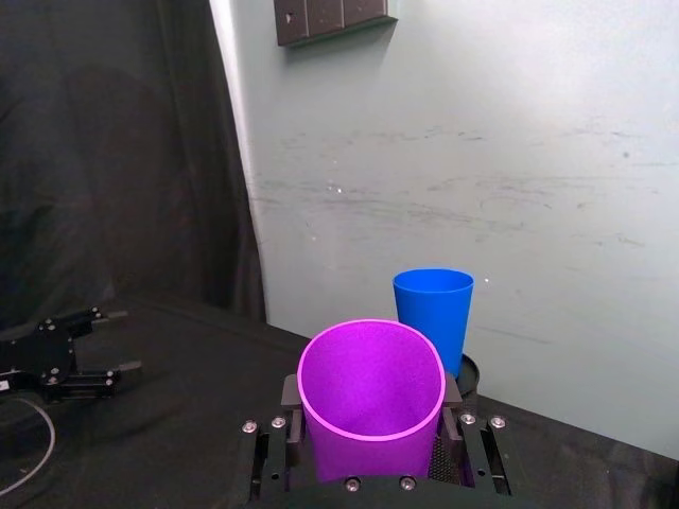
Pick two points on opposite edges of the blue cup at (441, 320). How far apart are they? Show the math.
Real size ≈ 5.4 cm
Edges: (397, 313), (467, 325)
Size in pixels = √((467 − 397)² + (325 − 313)²) = 71 px
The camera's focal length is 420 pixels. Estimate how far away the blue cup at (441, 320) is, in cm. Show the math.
Depth = focal length × real size ÷ size in pixels = 420 × 5.4 ÷ 71 = 31.9 cm
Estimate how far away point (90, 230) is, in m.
0.814
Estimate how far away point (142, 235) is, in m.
0.884
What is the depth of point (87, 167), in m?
0.797
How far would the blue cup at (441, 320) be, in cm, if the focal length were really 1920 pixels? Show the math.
Depth = focal length × real size ÷ size in pixels = 1920 × 5.4 ÷ 71 = 146.0 cm
